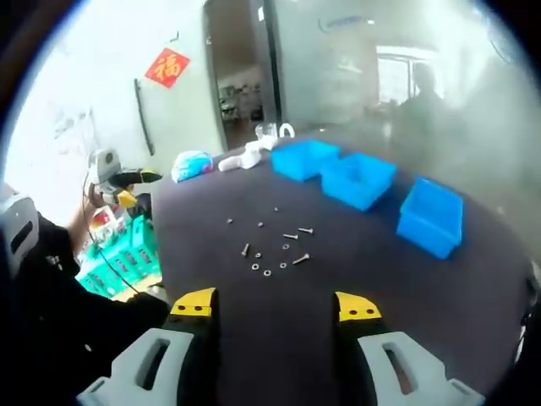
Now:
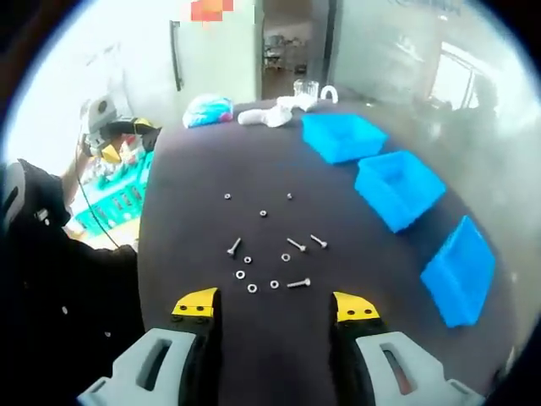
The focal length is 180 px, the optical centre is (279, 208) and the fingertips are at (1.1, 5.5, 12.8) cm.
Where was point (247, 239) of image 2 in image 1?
[253, 243]
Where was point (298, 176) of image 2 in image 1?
[278, 195]
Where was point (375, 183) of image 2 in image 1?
[337, 181]
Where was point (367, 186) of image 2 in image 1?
[331, 185]
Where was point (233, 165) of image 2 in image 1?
[226, 200]
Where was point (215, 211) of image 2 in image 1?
[222, 234]
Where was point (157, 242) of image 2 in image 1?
[179, 269]
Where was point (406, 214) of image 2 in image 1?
[368, 195]
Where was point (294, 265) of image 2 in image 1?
[293, 250]
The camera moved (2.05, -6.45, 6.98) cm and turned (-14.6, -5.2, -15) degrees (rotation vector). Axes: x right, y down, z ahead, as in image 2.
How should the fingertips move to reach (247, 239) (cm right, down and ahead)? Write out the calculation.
In image 1: (253, 243)
Lens distortion: small
Without the rotation = (253, 243) rotated by (14.6, 5.2, 15) degrees = (268, 191)
Shift in y = 191 - 239 = -48 px
Pixels from centre = 191 - 208 = -17 px
Depth = (focal length * move down - pixels from centre * move ahead) / shift = (180 * (-6.45) - (-17) * 6.98) / (-48) = (-1161 - (-118.66)) / (-48) = -1042.34 / (-48) = 21.7 cm
Right of the camera ≈ -4.0 cm
Down from the camera ≈ 3.8 cm
Offset = (right, down, depth) - fingertips = (-4.0, 3.8, 21.7) - (1.1, 5.5, 12.8) = (-5.1, -1.7, 8.9) cm
Would the fingertips close on that exact spot? no
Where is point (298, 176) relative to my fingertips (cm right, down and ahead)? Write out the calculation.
In image 1: (278, 195)
Lens distortion: small
Without the rotation = (278, 195) rotated by (14.6, 5.2, 15) degrees = (304, 150)
Shift in y = 150 - 176 = -26 px
Pixels from centre = 150 - 208 = -58 px
Depth = (focal length * move down - pixels from centre * move ahead) / shift = (180 * (-6.45) - (-58) * 6.98) / (-26) = (-1161 - (-404.84)) / (-26) = -756.16 / (-26) = 29.1 cm
Right of the camera ≈ 3.1 cm
Down from the camera ≈ -5.3 cm
Offset = (right, down, depth) - fingertips = (3.1, -5.3, 29.1) - (1.1, 5.5, 12.8) = (2.0, -10.8, 16.3) cm
Would the fingertips close on that exact spot? no
